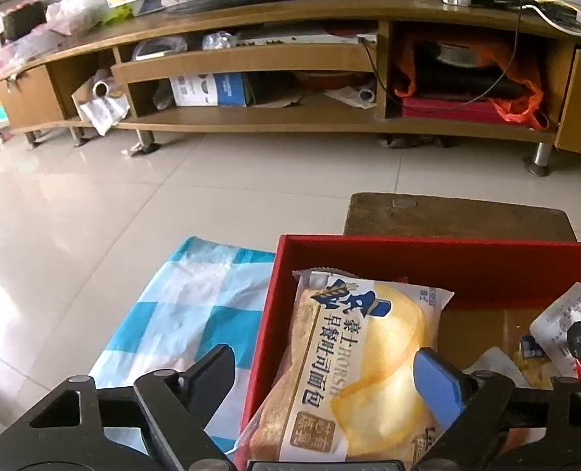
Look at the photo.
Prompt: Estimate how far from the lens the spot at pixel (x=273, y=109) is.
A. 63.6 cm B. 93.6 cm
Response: B. 93.6 cm

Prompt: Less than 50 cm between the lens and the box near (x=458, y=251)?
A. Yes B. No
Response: A. Yes

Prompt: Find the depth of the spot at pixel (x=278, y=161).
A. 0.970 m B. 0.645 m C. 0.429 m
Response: A. 0.970 m

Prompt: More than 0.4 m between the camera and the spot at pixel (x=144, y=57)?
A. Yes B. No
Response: A. Yes

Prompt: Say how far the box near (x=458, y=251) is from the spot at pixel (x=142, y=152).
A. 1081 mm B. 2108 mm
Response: A. 1081 mm

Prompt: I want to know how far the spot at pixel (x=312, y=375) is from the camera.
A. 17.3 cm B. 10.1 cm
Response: A. 17.3 cm

